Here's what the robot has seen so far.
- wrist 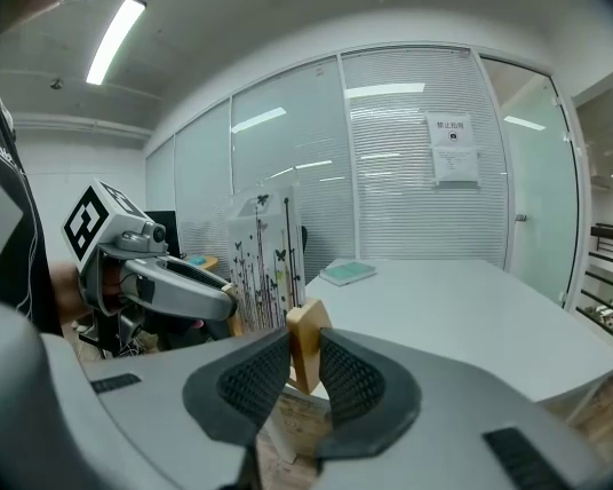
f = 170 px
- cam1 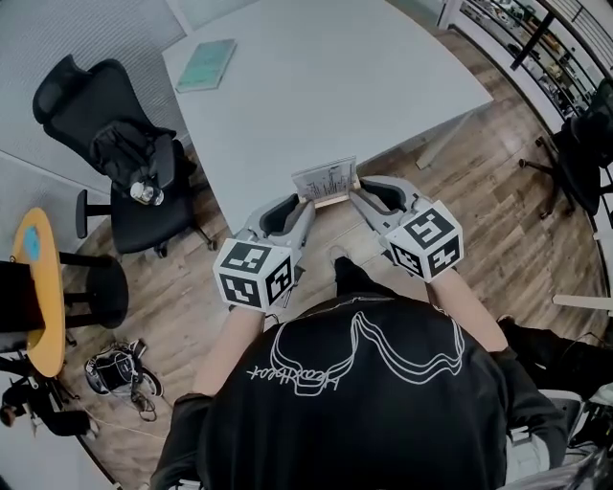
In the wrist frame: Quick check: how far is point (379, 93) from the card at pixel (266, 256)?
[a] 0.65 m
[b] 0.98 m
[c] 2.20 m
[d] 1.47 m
d
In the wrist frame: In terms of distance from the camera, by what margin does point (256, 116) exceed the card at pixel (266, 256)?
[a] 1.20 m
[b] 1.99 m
a
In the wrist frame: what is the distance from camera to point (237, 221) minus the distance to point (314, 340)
0.03 m
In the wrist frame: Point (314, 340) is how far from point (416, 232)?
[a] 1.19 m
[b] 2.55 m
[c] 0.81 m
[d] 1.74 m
a
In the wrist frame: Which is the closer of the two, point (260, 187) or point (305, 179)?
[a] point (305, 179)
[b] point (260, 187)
b
